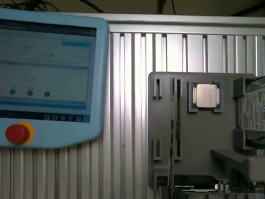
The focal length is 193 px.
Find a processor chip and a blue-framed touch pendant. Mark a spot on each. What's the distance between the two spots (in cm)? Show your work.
Processor chip: pixel (205, 95), depth ≈ 34.8 cm
Blue-framed touch pendant: pixel (43, 78), depth ≈ 32.2 cm
Gap across the image ≈ 28.2 cm
Depth gap = 34.8 − 32.2 = 2.6 cm
Distance = √(gap across the image² + depth gap²) = √(28.2² + 2.6²) = 28.3 cm
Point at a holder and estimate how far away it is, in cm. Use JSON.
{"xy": [195, 156], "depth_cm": 36.0}
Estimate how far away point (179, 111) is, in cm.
35.9
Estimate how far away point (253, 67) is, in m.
0.38
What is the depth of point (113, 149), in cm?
36.0
